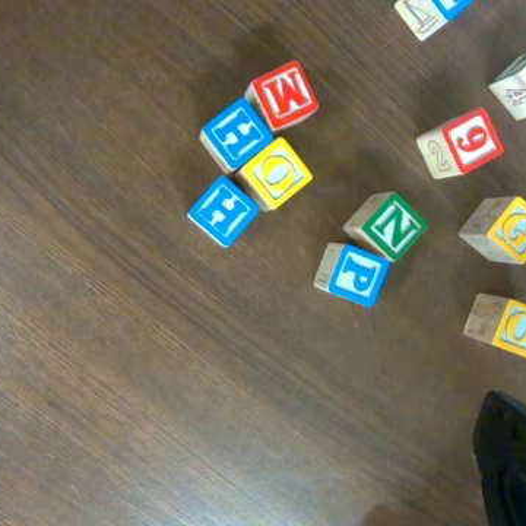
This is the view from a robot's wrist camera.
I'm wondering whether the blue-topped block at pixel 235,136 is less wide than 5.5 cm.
yes

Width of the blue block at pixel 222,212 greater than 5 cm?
no

